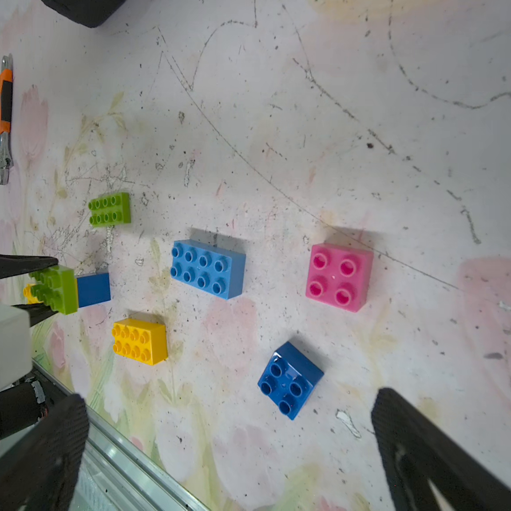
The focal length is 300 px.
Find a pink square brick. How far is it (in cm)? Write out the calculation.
Pixel: (341, 265)
Edges: (333, 306), (343, 247)
Span in the image = √((343 − 333)² + (306 − 247)²) = 60 px
Physical span ≈ 3.3 cm
Depth = focal length × physical span ÷ span in the image = 300 × 3.3 ÷ 60 = 16.5 cm
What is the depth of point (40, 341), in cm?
49.9
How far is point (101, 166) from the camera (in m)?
0.358
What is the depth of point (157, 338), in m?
0.296
